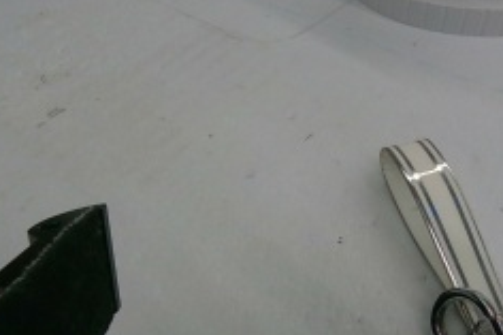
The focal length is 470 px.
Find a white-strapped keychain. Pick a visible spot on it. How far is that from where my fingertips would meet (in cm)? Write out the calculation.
Where the fingertips would meet: at (321, 229), depth: about 11.2 cm
White-strapped keychain: at (457, 267), depth: about 15.0 cm
Forward = object depth - fingertip depth = 15.0 - 11.2 = 3.8 cm
Right of the fingertips: about 4.7 cm
Down from the fingertips: about 1.5 cm
Total distance = sqrt(forward^2 + right^2 + down^2) = sqrt(3.8^2 + 4.7^2 + 1.5^2) = 6.2 cm
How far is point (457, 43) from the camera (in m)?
0.239
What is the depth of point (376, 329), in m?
0.147
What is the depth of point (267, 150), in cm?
20.0
